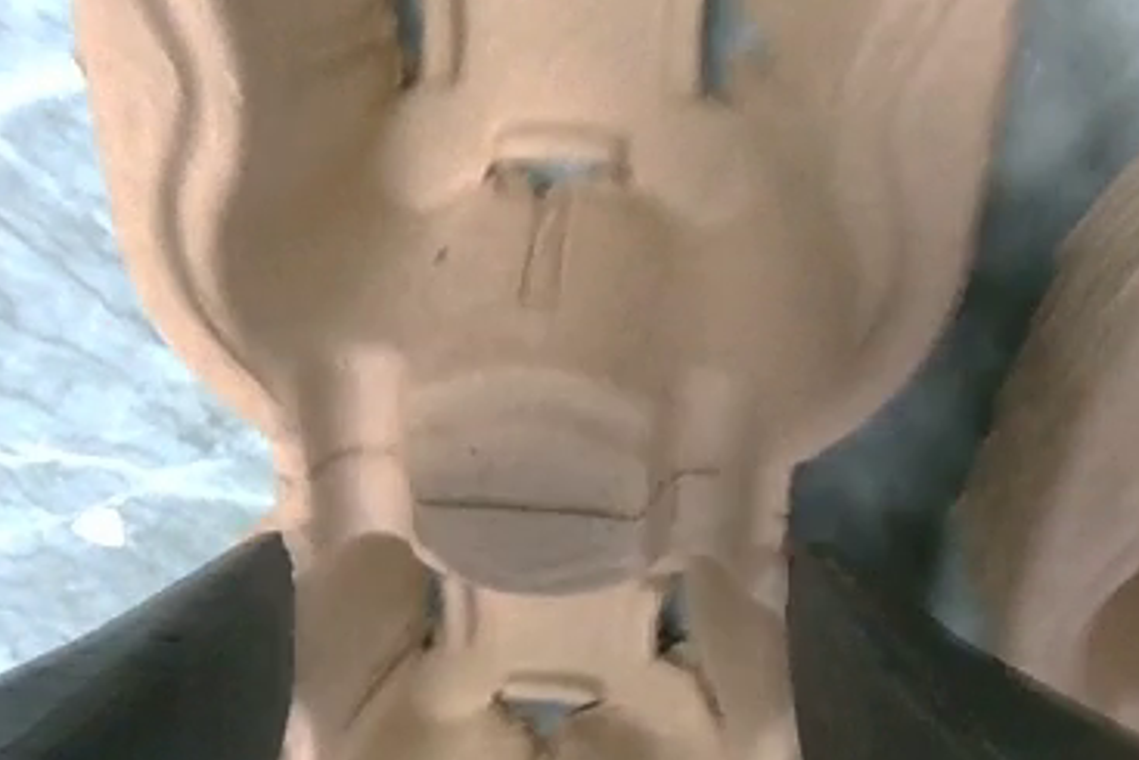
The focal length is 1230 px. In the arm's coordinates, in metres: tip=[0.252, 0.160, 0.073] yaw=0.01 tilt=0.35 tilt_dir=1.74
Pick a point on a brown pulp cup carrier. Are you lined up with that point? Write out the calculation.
Brown pulp cup carrier: pixel (547, 23)
Where the gripper would land: (550, 485)
Gap right in the picture ≈ -0.003 m
Gap up in the picture ≈ 0.051 m
Picture right, in the arm's axes = (cos(yaw), sin(yaw)) = (cos(0.01), sin(0.01)) = (1.000, 0.010)
Picture up, in the arm's axes = (-sin(yaw), cos(yaw)) = (-0.010, 1.000)
Move = gap right * picture right + gap up * picture up = -0.003 * (1.000, 0.010) + 0.051 * (-0.010, 1.000) = (-0.004, 0.051) m
New position = tip + move = (0.252, 0.160) + (-0.004, 0.051) = (0.248, 0.211) m
Length of the move = sqrt((-0.004)^2 + 0.051^2) = 0.051 m
Lined up (within 0.02 m)? 0.051 >= 0.02, so no
